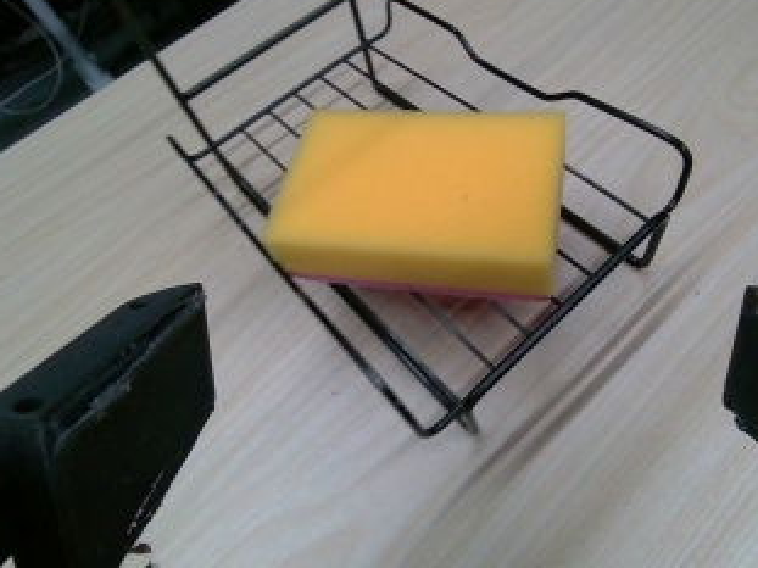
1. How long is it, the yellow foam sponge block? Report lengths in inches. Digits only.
4.3
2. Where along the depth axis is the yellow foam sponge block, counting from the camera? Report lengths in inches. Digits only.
7.8
